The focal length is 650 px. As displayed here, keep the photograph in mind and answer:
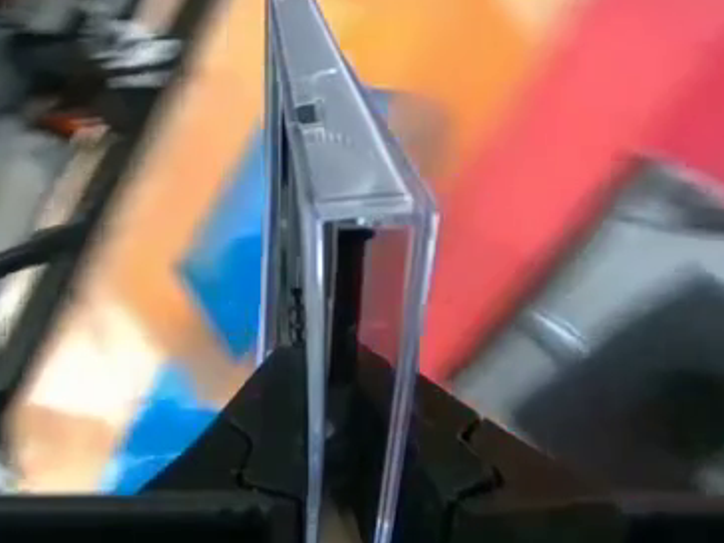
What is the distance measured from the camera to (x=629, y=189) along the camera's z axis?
268mm

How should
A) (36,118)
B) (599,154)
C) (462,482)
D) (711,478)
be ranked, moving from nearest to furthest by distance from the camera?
(462,482) < (711,478) < (599,154) < (36,118)

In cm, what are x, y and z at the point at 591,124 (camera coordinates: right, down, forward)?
(9.4, -6.2, 28.6)

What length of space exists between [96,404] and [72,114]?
271 mm

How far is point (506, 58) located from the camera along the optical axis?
332 mm

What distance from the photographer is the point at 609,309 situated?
258mm

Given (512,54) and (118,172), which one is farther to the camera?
(118,172)

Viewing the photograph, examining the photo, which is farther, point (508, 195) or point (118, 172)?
point (118, 172)

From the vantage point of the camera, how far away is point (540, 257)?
281 millimetres

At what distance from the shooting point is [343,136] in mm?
78

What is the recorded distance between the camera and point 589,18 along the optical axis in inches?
12.05

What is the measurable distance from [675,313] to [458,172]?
0.12 meters

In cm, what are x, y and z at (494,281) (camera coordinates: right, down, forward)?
(5.5, 0.4, 29.2)

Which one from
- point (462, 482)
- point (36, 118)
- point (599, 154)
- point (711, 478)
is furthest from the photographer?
point (36, 118)

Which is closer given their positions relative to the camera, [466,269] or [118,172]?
[466,269]

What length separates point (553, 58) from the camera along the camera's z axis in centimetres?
31.3

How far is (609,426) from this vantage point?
0.799 ft

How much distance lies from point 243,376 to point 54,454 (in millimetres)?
279

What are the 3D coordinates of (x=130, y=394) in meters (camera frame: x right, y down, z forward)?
(-0.187, 0.100, 0.508)

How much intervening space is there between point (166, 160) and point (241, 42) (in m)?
0.13

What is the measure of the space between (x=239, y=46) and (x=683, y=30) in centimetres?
37.7

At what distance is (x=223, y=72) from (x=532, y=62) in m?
0.32

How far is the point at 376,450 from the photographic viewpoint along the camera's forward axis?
8.2 centimetres
